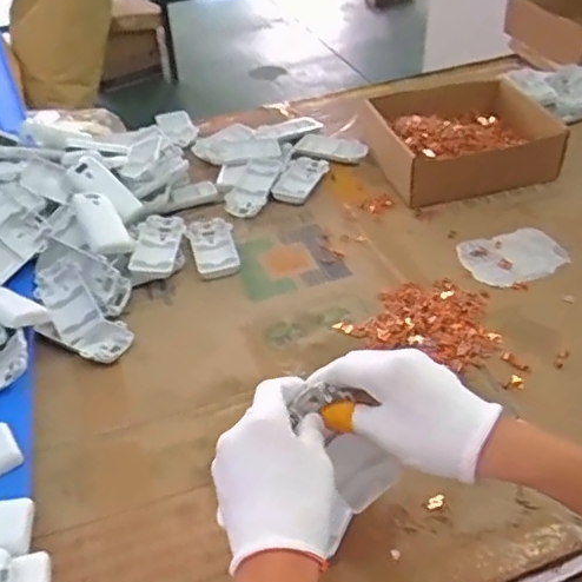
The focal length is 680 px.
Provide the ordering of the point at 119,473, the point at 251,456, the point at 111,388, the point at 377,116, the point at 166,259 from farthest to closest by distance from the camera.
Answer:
1. the point at 377,116
2. the point at 166,259
3. the point at 111,388
4. the point at 119,473
5. the point at 251,456

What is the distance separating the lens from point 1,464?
20.57 inches

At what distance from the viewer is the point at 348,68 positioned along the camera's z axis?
2.376m

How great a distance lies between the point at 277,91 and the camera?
7.054 feet

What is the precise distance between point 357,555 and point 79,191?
0.478 metres

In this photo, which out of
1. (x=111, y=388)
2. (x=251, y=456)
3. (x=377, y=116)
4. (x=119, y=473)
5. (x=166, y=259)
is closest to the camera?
(x=251, y=456)

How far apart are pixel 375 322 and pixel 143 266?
0.249 metres

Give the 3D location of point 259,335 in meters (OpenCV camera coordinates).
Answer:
(-0.031, 0.043, 0.670)

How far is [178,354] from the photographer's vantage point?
2.145 feet

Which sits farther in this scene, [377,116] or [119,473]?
[377,116]

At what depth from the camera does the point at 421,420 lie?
1.381ft

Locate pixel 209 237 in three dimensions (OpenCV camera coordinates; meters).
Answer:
(-0.093, -0.061, 0.771)

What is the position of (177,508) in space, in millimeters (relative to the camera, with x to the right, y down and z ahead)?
(-90, 172, 541)

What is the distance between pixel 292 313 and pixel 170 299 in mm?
131

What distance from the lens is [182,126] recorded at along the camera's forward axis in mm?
958

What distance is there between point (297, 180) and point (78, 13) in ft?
5.202

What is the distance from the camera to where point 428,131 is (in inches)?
32.43

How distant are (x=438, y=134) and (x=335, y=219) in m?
0.177

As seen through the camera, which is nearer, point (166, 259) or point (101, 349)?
point (101, 349)

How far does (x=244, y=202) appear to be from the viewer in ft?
2.679

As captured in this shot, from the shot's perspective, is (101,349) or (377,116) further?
(377,116)

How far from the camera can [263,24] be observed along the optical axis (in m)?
2.508

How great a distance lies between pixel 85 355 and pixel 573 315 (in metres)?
0.469
